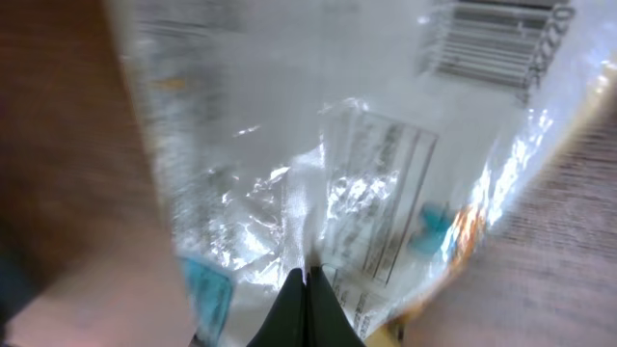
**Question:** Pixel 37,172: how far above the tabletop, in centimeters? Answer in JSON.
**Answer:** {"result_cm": 0.0}

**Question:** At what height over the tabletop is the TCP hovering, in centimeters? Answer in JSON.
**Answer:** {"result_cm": 4.0}

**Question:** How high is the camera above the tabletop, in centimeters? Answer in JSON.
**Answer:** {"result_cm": 9.5}

